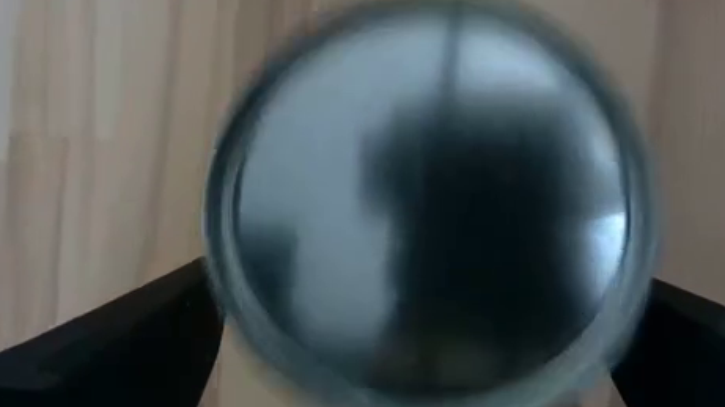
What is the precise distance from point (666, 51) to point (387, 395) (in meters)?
0.141

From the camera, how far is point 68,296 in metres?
0.194

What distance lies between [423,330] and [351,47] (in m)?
0.042

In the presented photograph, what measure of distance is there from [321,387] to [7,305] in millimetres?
182

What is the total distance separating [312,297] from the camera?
0.247 feet

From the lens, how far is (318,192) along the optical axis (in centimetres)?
7.5

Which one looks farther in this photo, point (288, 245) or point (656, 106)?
point (656, 106)

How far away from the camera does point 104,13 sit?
0.605 feet

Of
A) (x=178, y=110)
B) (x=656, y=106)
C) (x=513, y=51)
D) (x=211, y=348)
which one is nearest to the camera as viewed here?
(x=513, y=51)

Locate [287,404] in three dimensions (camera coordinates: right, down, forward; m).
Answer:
(-0.027, 0.072, 0.182)

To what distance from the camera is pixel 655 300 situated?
0.086 metres

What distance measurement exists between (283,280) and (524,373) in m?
0.037

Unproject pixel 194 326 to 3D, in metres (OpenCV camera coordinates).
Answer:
(-0.029, 0.021, 0.089)

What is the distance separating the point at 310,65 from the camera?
0.074m

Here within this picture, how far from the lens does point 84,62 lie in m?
0.187

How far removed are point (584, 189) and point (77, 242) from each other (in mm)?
184

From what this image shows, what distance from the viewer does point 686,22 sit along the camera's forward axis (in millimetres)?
151

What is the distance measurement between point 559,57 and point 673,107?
10.7 cm

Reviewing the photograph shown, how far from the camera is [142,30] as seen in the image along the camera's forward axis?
7.18 inches

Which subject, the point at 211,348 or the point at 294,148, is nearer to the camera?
the point at 294,148

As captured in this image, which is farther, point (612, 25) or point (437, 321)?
point (612, 25)

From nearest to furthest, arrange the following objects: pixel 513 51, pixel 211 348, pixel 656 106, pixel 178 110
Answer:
pixel 513 51 → pixel 211 348 → pixel 656 106 → pixel 178 110

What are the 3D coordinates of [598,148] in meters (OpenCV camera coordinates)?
(0.033, -0.008, 0.070)
